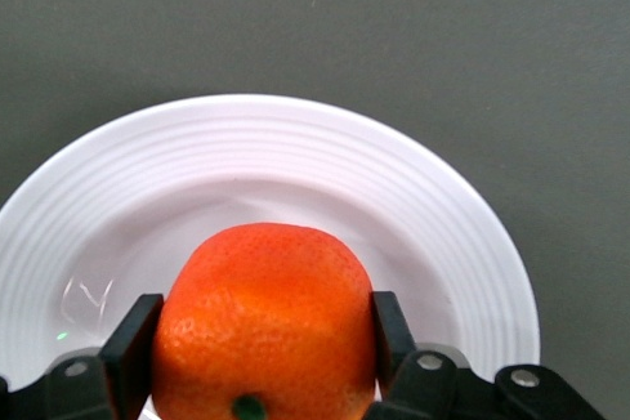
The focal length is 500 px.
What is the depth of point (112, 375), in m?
0.12
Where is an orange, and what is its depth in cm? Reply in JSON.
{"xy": [263, 342], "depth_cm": 12.7}
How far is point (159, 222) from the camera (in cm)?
19.9
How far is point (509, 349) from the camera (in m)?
0.19
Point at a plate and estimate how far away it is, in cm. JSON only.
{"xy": [99, 231], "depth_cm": 19.1}
